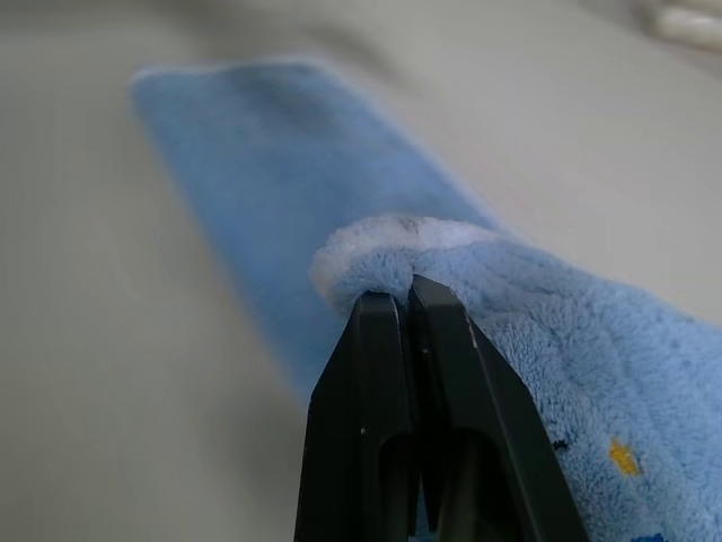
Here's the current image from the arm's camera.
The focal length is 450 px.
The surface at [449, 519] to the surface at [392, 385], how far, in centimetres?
2.0 cm

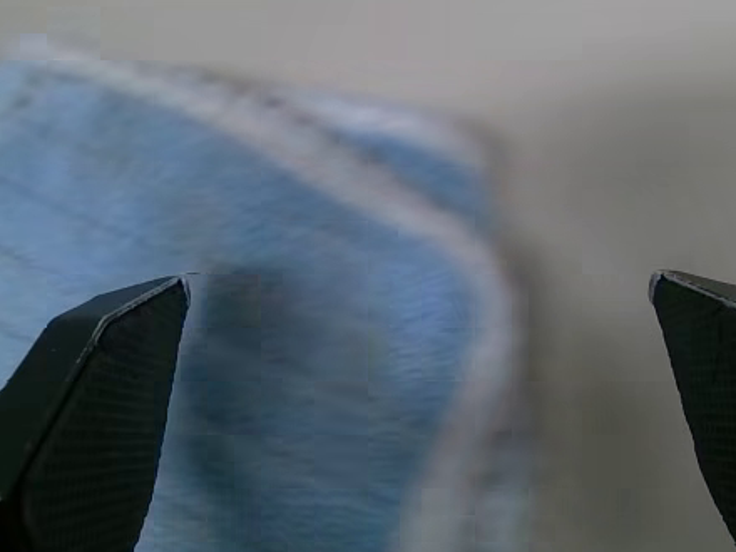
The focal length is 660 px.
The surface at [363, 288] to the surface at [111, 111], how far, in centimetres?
6.9 cm

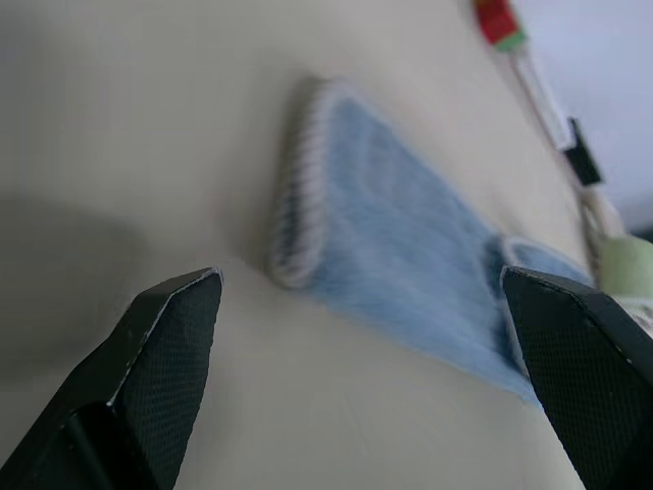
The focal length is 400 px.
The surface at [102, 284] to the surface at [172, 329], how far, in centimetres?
2.8 cm

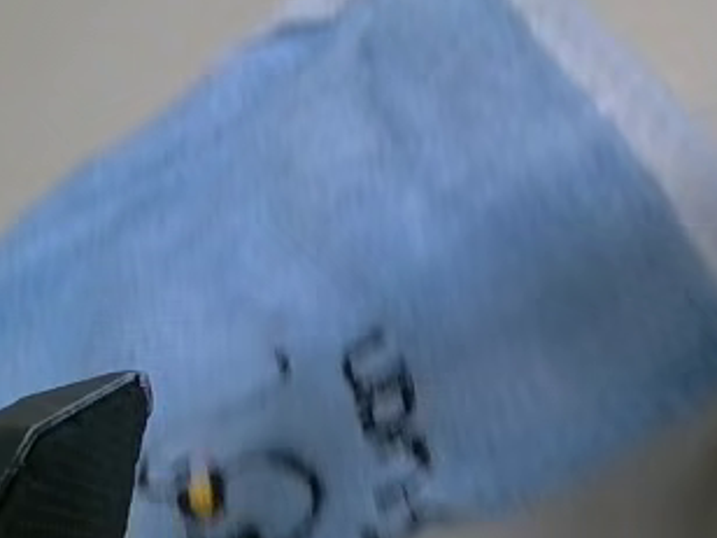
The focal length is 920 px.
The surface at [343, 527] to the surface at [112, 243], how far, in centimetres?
7.8 cm

